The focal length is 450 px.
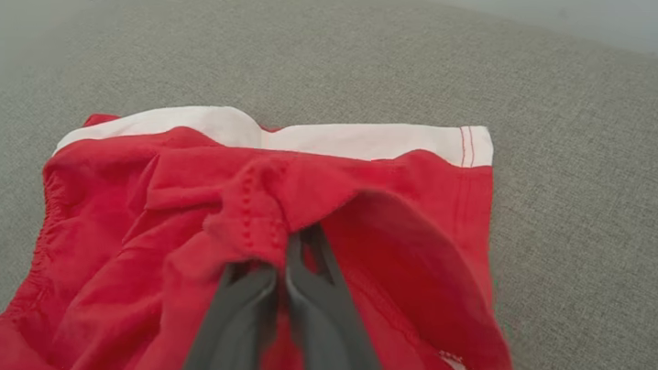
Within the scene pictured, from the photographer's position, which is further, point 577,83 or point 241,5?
point 241,5

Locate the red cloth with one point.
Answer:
[151,270]

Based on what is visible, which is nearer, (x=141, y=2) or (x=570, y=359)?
(x=570, y=359)

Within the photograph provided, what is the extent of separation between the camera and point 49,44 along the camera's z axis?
436 mm

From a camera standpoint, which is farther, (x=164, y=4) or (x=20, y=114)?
(x=164, y=4)

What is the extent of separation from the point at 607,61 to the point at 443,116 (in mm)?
136

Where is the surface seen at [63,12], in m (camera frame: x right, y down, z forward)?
(-0.608, -0.396, 0.964)

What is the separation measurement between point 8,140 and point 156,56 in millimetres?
138

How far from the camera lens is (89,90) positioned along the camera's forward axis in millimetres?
359

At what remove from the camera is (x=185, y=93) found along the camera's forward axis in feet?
1.09

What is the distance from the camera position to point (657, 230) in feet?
0.74

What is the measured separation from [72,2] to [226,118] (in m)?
0.97

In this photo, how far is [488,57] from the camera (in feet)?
1.08

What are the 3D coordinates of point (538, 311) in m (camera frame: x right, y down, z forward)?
(0.093, 0.056, 0.207)

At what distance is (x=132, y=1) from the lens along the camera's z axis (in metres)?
0.46

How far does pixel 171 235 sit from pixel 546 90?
250 mm

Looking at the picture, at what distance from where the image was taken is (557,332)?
20.1cm

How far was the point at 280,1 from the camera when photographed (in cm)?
41.1
